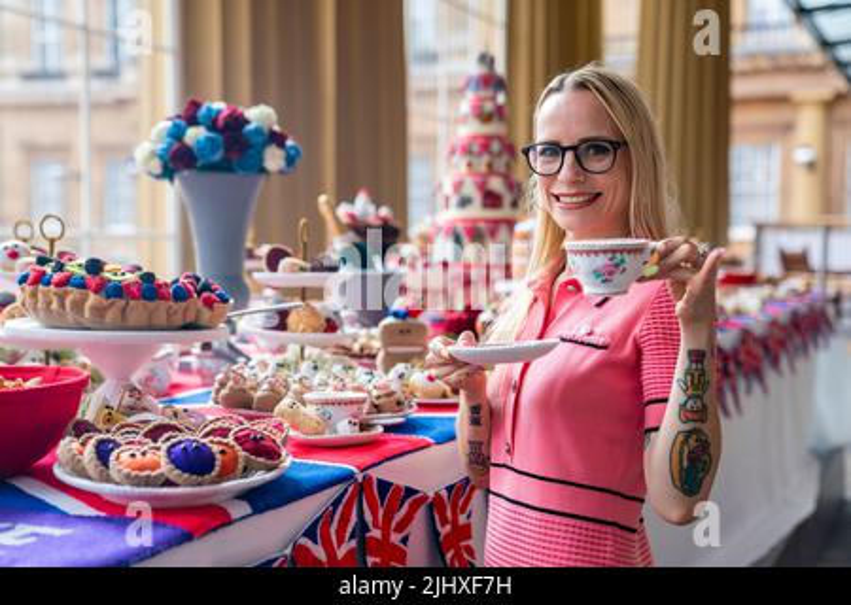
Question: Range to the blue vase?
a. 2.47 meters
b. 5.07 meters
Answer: a

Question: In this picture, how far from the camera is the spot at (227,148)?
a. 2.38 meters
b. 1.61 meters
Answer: a

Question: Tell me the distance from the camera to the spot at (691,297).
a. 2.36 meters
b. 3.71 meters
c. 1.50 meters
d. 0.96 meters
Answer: c

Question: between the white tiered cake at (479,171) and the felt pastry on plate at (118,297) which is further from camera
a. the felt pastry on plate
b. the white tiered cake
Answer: b

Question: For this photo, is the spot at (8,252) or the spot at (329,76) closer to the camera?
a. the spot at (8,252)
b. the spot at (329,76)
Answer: a

